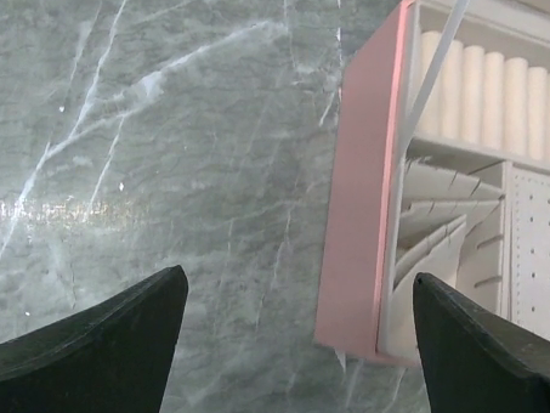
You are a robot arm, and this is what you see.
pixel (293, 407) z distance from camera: 0.261 m
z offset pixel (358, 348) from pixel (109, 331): 0.101 m
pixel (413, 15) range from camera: 0.205 m
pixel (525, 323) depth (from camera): 0.214 m
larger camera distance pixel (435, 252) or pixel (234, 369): Pixel (234, 369)
